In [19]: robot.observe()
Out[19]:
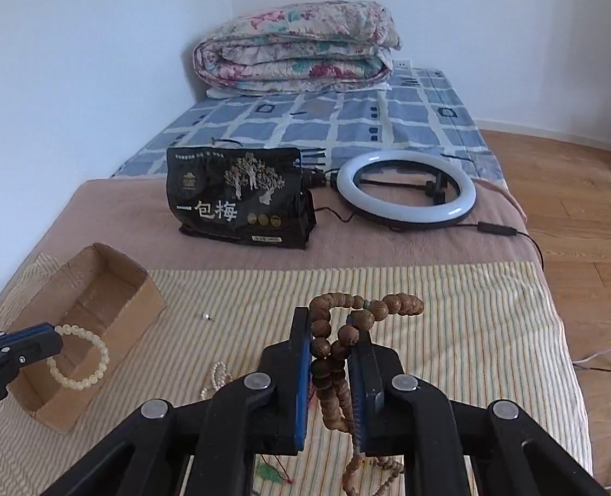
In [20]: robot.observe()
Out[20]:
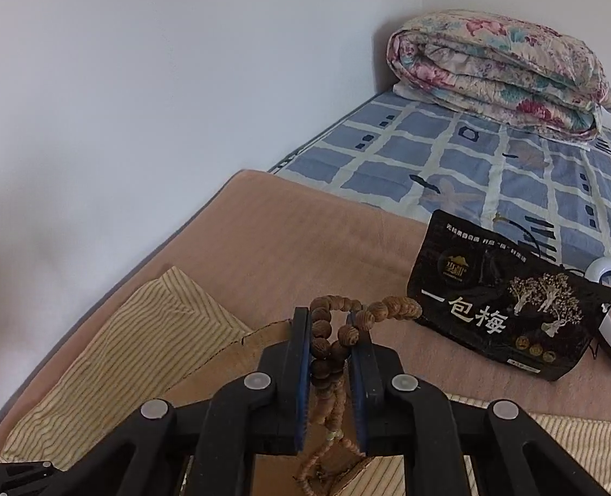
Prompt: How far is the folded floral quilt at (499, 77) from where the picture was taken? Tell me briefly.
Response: About 30.2 inches from the camera.

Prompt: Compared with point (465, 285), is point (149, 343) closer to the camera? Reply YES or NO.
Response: NO

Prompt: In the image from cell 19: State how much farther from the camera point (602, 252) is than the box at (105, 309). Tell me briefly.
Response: 14.7 inches.

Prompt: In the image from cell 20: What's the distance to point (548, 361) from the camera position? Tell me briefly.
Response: 11.6 inches.

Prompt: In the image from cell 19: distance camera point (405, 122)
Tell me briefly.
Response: 34.0 inches.

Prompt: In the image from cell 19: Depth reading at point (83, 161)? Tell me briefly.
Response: 28.3 inches.

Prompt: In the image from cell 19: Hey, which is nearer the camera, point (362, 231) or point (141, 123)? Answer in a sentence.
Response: Point (362, 231) is nearer the lens.

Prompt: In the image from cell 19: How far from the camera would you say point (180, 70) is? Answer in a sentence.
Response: I'd estimate 41.9 inches.

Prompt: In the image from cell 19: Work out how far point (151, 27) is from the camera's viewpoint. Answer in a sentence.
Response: That's 33.1 inches.

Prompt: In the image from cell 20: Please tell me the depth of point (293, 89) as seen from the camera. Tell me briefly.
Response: Roughly 26.9 inches.

